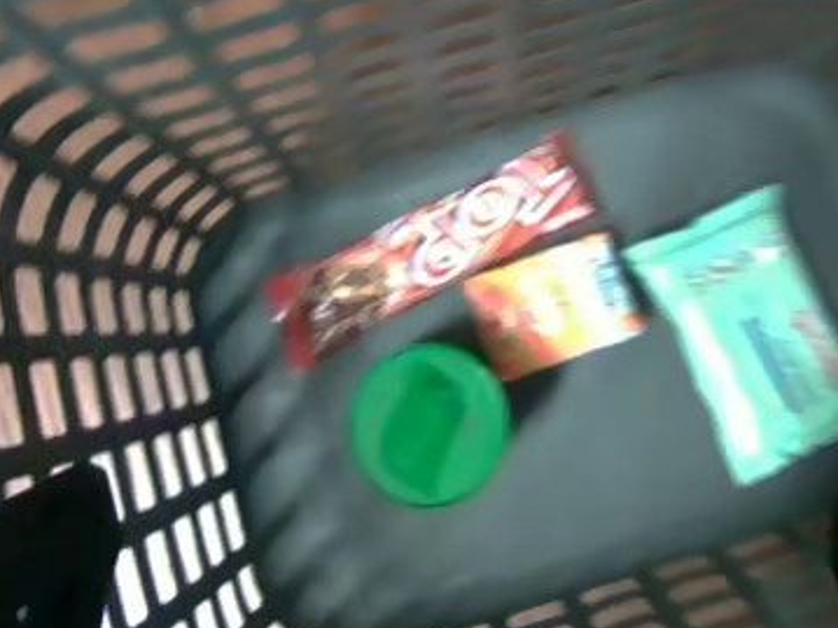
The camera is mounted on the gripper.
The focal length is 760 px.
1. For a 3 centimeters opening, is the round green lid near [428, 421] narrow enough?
no
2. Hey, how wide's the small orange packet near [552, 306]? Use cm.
7.1 centimeters
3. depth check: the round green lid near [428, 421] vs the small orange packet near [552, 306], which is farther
the small orange packet
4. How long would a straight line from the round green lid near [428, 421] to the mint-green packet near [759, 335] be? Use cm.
17.3 centimeters
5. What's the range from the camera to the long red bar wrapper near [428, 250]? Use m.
0.381 meters
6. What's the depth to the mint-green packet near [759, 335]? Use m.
0.368 meters
